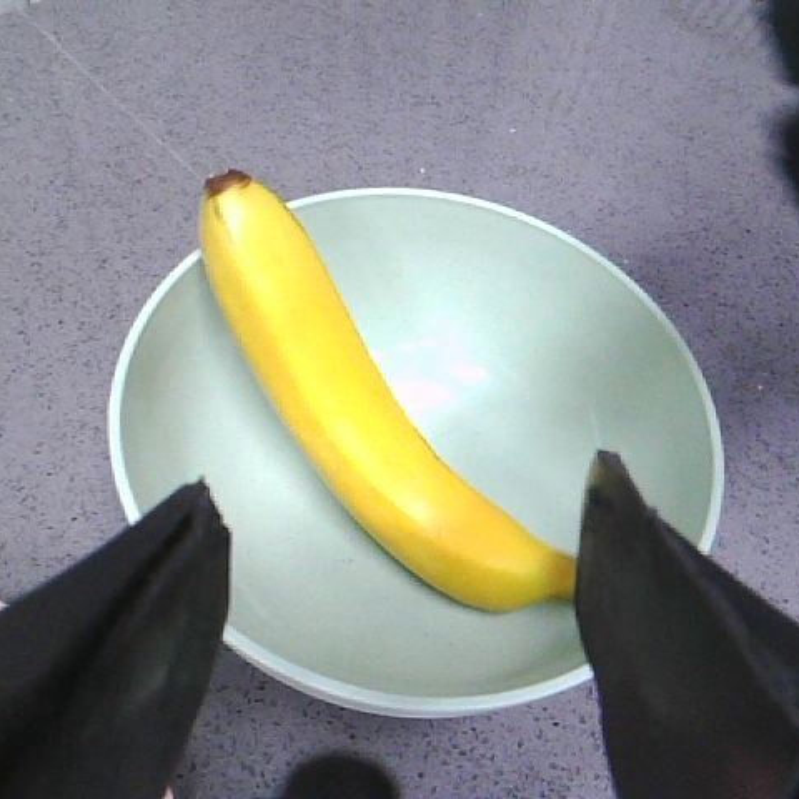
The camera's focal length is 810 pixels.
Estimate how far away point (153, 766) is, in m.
0.09
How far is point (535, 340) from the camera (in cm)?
34.1
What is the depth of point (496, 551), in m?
0.28
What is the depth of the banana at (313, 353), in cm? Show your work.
Real size ≈ 17.4 cm
Edge pixels: (199, 213), (520, 607)
Size in the image = √((520 - 199)² + (607 - 213)²) = 508 px
Depth = focal length · real size / size in the image = 810 · 17.4 / 508 = 27.7 cm
